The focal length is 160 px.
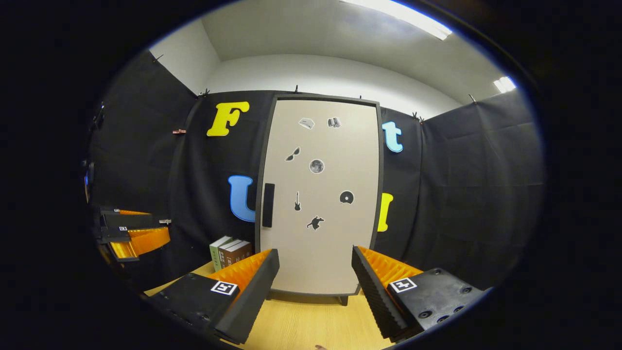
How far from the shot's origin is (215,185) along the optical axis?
89.7cm

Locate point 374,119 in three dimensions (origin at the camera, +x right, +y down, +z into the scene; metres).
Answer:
(0.224, -0.236, 0.480)

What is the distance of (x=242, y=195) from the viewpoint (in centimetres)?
90.4

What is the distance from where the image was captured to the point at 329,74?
118.7 centimetres

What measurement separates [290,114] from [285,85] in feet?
3.060

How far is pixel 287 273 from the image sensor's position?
432 millimetres

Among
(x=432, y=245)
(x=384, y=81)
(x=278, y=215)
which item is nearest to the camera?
(x=278, y=215)

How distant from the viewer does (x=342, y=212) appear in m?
0.447

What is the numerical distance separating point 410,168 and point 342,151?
0.875 m

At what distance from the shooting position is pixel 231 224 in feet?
2.918

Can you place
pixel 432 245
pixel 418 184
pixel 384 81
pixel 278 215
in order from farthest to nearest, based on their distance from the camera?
pixel 384 81, pixel 418 184, pixel 432 245, pixel 278 215

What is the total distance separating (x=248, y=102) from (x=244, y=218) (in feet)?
3.028

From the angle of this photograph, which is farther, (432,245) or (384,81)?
(384,81)

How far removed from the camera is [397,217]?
1.004 meters

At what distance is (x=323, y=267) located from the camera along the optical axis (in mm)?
432

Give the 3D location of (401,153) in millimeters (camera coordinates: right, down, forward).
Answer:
(675, -214, 1018)

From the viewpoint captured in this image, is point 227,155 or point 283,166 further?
point 227,155

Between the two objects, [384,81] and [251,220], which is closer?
[251,220]

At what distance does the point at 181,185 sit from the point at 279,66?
4.871 feet

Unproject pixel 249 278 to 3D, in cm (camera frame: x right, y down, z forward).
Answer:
(-4.5, 8.3, 8.5)

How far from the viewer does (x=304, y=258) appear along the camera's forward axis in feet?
1.432

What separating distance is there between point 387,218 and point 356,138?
81.6 centimetres

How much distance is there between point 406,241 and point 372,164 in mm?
1040
